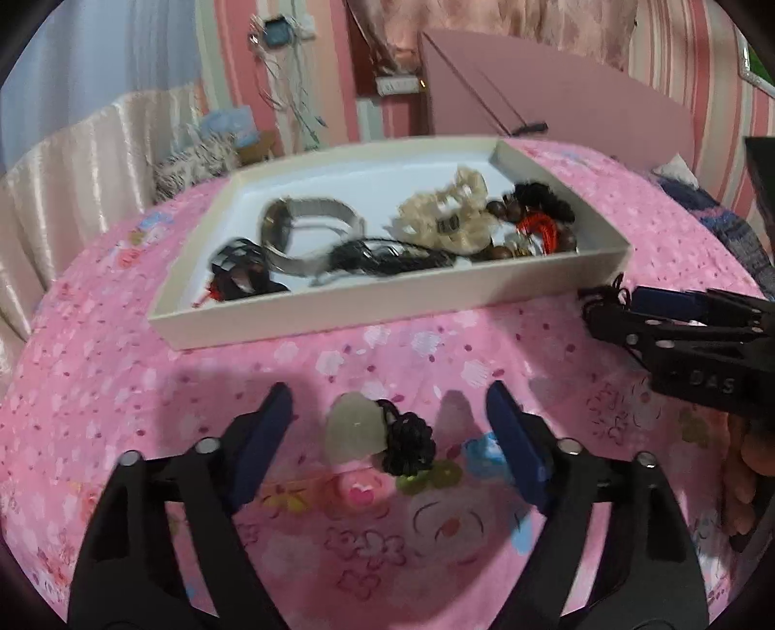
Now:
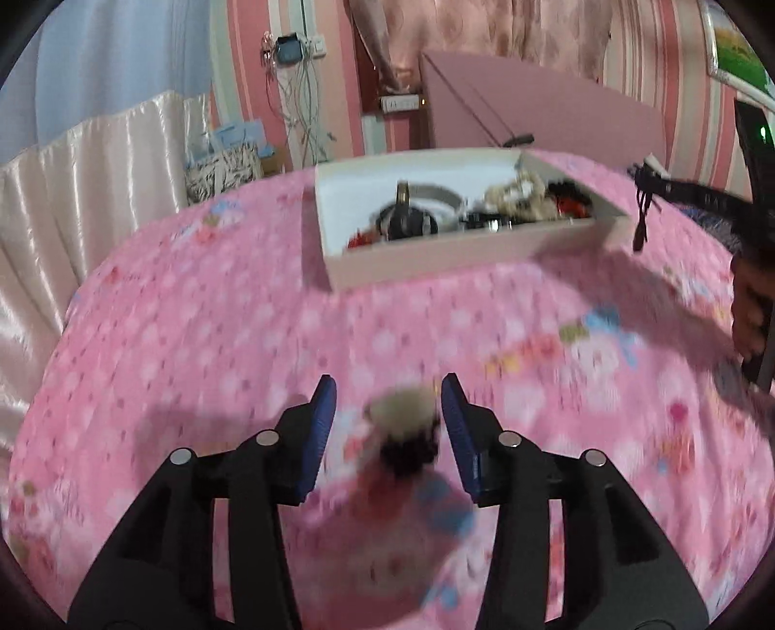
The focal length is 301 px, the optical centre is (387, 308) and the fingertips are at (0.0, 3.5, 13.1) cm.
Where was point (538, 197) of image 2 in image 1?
[476, 212]
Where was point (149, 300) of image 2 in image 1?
[71, 328]
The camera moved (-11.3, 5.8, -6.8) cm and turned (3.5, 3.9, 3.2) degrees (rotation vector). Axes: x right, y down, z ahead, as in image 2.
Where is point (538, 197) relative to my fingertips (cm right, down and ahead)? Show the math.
Match in image 1: (476, 212)
Lens distortion: too large to triangulate
Depth: about 26.6 cm
Right of the camera: about 15.6 cm
Down from the camera: about -11.4 cm
Offset = (right, down, depth) - fingertips = (15.6, -11.4, 26.6) - (0.0, 3.5, 13.1) = (15.6, -14.9, 13.5) cm
Between the fingers? no
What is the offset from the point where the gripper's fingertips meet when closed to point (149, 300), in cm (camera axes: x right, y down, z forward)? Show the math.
Match in image 1: (71, 328)
Lens distortion: too large to triangulate
Depth: about 22.1 cm
Right of the camera: about -22.8 cm
Down from the camera: about -0.8 cm
Offset = (right, down, depth) - fingertips = (-22.8, -0.8, 22.1) - (0.0, 3.5, 13.1) = (-22.8, -4.3, 9.0) cm
Between the fingers? no
